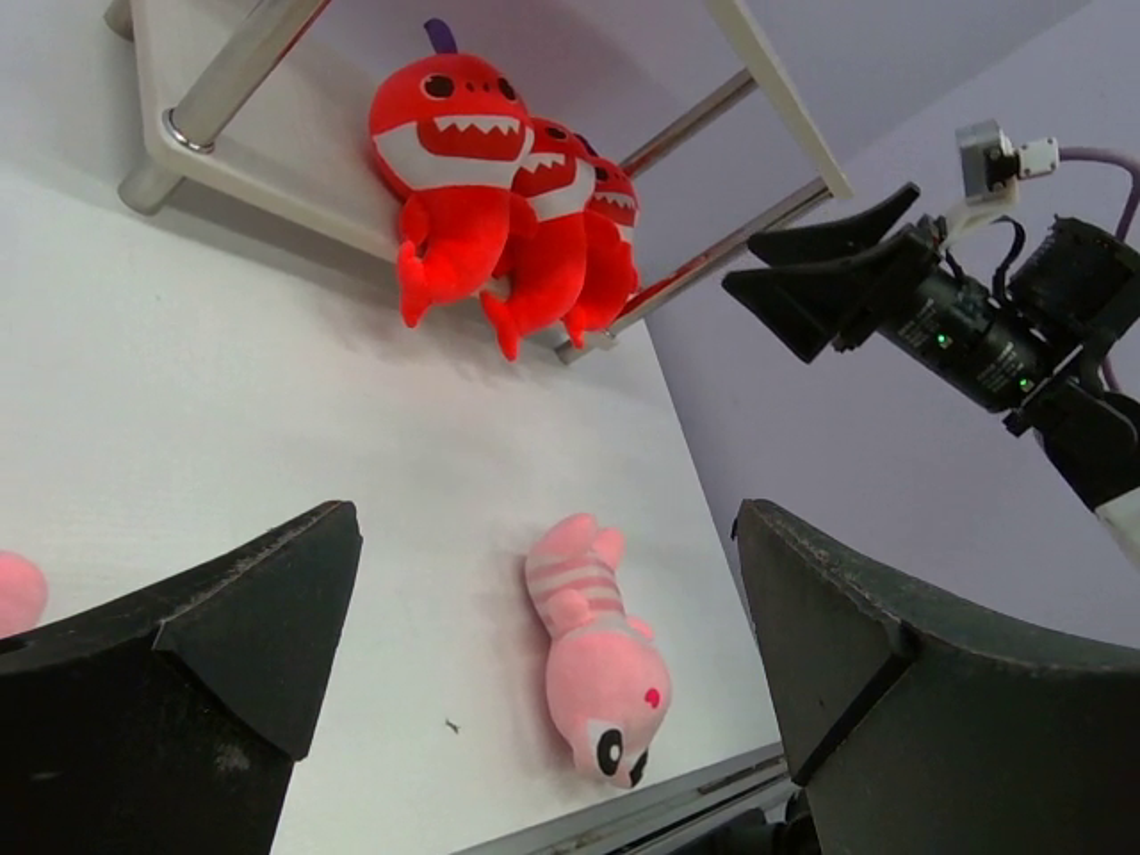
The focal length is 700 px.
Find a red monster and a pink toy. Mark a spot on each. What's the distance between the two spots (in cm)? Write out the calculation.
Red monster: pixel (449, 123), depth: about 50.1 cm
Pink toy: pixel (608, 675), depth: about 47.7 cm
Gap in the image plane: about 40.6 cm
Depth gap = 50.1 - 47.7 = 2.4 cm
Total distance = sqrt(gap in the image plane^2 + depth gap^2) = sqrt(40.6^2 + 2.4^2) = 40.7 cm
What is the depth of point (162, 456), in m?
0.374
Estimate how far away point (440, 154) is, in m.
0.504
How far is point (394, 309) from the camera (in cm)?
59.2
